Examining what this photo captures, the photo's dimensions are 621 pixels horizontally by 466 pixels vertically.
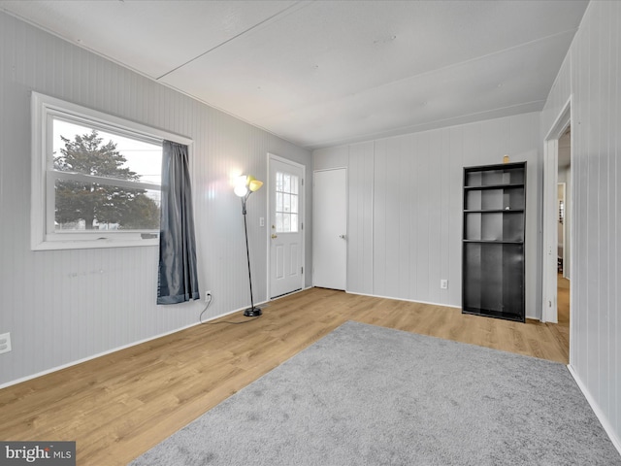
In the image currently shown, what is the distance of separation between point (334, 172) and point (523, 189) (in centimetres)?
278

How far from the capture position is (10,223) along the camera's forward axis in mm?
1975

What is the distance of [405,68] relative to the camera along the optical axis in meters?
2.56

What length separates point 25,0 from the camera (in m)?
1.83

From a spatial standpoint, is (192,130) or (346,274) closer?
(192,130)

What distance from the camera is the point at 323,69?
261 centimetres

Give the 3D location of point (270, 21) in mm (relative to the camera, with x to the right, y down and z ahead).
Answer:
(-292, -1528, 2012)

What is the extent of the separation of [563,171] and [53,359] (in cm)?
870

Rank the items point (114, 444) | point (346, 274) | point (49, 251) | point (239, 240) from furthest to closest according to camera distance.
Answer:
point (346, 274), point (239, 240), point (49, 251), point (114, 444)

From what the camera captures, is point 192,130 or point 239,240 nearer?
point 192,130

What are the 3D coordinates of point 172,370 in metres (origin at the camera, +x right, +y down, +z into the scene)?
(-1.11, 1.10, 2.23)

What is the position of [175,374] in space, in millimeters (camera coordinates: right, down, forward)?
(-1057, 1103, 2170)

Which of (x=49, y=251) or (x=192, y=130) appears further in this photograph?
(x=192, y=130)

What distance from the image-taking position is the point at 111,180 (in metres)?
2.53

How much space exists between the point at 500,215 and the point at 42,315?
16.2 ft

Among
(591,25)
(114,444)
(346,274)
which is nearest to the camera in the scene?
(114,444)

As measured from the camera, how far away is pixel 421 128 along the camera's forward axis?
4.06 m

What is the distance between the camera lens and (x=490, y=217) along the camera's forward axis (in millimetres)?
3762

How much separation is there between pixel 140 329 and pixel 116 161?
5.31 feet

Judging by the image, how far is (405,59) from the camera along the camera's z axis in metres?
2.43

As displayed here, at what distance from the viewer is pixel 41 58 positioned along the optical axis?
82.5 inches

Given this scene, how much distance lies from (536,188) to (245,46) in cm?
368

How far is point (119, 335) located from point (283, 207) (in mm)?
2786
